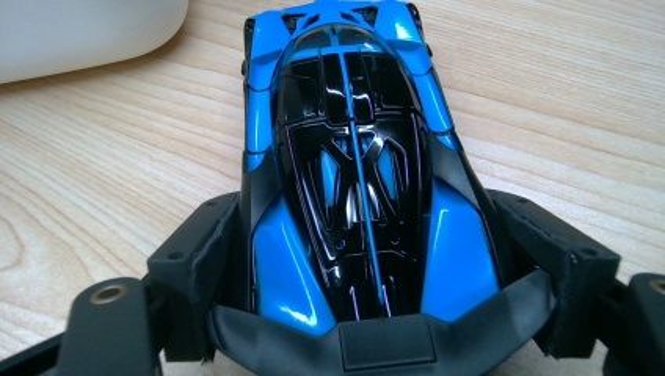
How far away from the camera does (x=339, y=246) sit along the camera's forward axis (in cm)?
7.1

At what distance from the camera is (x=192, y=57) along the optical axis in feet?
0.525

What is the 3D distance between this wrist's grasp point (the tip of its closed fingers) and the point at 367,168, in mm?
38

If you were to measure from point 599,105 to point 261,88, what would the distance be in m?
0.134

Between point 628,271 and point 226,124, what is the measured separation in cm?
14.6

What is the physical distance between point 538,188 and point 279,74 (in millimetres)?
95

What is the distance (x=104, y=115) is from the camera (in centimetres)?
14.3

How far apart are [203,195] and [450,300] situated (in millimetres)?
91

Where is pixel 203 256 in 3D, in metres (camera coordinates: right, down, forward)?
(-0.025, 0.013, 0.065)

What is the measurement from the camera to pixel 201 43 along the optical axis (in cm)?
16.4

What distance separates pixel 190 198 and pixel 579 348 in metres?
0.116

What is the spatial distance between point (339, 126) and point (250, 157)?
0.076ft

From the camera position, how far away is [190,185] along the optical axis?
0.124m

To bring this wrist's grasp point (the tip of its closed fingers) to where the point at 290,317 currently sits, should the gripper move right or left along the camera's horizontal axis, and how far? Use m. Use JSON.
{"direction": "left", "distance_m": 0.017}

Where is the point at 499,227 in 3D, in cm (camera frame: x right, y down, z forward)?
(3.7, 0.9, 7.5)

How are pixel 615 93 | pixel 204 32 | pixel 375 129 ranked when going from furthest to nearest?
pixel 204 32
pixel 615 93
pixel 375 129

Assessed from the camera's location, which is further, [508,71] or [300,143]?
[508,71]

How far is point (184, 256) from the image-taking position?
62mm

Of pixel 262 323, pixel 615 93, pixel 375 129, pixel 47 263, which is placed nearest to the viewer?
pixel 262 323

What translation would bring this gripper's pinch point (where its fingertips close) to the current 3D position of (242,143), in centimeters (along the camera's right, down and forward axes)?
(-4.4, -2.4, 2.0)

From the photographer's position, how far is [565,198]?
0.116m

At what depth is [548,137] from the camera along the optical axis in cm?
12.9

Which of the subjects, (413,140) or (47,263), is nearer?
(413,140)

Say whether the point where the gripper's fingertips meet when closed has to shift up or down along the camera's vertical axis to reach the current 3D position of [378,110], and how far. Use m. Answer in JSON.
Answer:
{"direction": "up", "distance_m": 0.025}

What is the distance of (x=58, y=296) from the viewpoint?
105 mm

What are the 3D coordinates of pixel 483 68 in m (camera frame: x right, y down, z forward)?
(0.066, -0.052, 0.148)

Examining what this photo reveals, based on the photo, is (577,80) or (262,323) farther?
(577,80)
